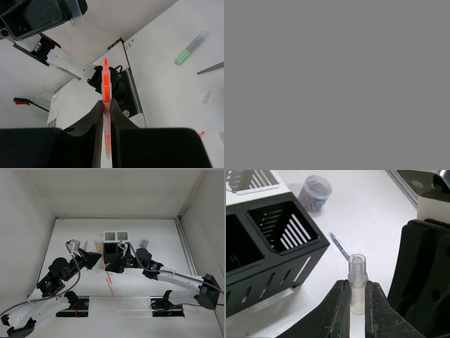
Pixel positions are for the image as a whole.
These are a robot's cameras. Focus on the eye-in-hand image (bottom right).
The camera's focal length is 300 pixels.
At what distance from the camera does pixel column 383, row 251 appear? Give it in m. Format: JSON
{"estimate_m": 0.677}
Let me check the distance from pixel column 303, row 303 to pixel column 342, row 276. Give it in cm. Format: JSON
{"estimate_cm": 10.5}
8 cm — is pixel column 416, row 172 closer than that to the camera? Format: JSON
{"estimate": false}
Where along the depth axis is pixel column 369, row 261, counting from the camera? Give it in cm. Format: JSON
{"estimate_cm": 64.3}
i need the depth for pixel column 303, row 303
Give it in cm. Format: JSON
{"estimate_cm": 52.3}
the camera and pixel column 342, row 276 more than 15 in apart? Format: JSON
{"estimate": true}
